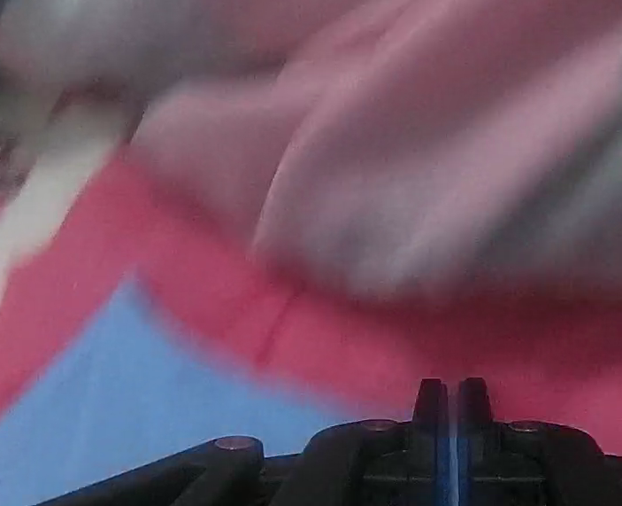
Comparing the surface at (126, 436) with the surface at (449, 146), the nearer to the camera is the surface at (449, 146).
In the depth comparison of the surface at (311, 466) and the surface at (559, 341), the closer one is the surface at (311, 466).
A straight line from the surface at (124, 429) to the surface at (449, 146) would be 4.6 inches long.
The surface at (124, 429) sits 6.8 inches from the camera.
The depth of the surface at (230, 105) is 6.2 inches.
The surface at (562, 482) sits 3.2 inches from the camera.
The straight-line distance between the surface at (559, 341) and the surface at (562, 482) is 3.0 inches.
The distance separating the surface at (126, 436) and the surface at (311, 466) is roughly 3.8 inches.
